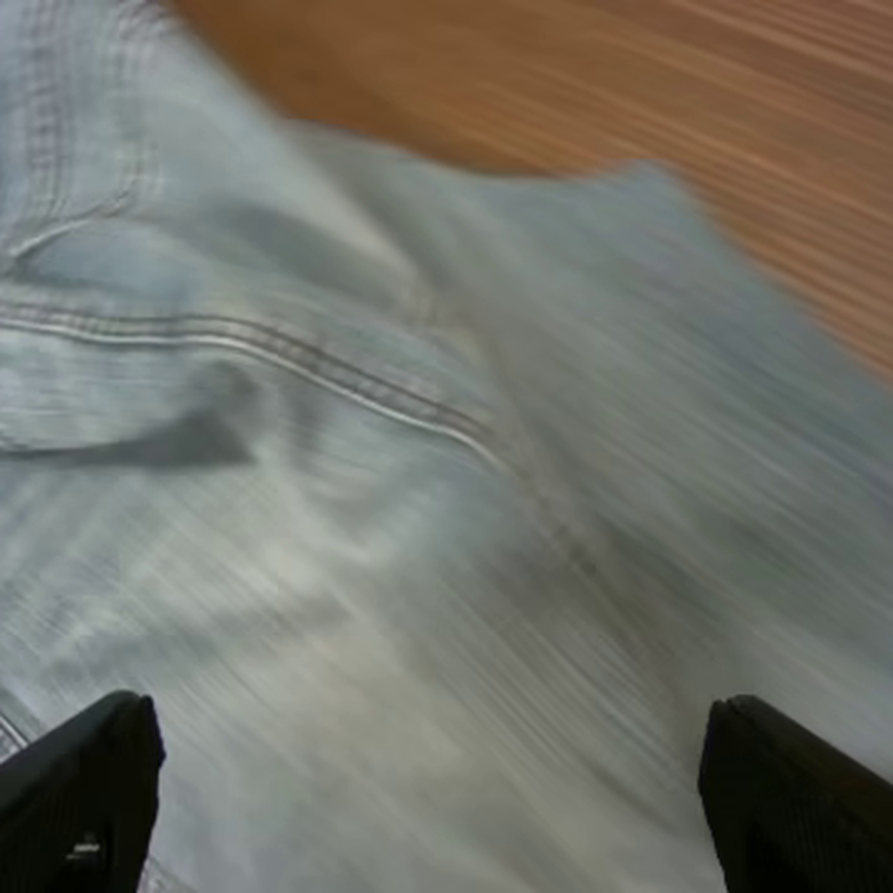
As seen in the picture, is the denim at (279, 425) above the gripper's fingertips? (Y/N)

Y

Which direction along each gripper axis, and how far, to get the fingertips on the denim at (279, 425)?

left: 50 mm; down: 32 mm; forward: 168 mm

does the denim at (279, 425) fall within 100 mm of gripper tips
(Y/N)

N

